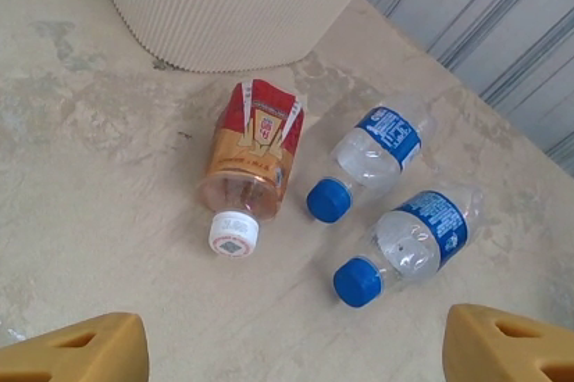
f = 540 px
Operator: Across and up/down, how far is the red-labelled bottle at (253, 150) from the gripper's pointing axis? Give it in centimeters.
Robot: Left: 2.5 cm, then down: 9.7 cm.
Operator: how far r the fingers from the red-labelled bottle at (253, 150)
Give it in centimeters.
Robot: Approx. 27.1 cm.
